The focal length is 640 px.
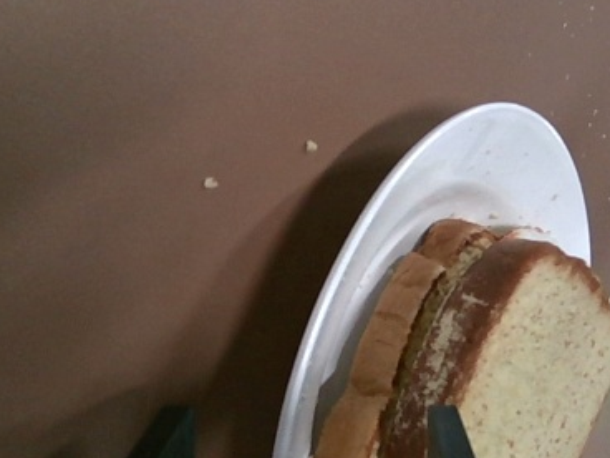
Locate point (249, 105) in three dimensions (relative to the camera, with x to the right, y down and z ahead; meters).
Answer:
(-0.016, -0.036, 0.186)

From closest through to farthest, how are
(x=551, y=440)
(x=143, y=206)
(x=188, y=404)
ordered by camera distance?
(x=143, y=206)
(x=188, y=404)
(x=551, y=440)

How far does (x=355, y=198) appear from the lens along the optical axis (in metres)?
0.227

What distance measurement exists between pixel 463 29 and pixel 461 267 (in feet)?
0.351

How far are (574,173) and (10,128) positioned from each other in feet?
0.759

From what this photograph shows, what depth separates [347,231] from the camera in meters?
0.227

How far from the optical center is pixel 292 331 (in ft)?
0.702

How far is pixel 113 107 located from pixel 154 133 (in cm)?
1.3

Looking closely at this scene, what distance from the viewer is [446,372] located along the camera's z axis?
0.193 meters

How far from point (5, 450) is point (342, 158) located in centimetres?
12.8

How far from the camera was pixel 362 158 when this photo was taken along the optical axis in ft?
0.744

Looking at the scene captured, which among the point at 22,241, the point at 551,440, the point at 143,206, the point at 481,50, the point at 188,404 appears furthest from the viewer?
the point at 481,50

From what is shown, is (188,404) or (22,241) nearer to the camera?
(22,241)

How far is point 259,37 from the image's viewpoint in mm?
184

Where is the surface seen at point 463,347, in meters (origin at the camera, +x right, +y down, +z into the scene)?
(0.048, 0.036, 0.195)

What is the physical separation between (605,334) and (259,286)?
0.150 meters

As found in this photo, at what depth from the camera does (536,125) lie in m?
0.245

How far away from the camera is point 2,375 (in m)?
0.147

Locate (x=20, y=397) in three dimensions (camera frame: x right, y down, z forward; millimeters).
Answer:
(-64, 38, 151)

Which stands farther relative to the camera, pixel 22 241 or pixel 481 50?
pixel 481 50

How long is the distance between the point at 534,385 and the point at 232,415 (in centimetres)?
10.3

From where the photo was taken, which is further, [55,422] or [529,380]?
[529,380]

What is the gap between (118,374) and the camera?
6.64 inches
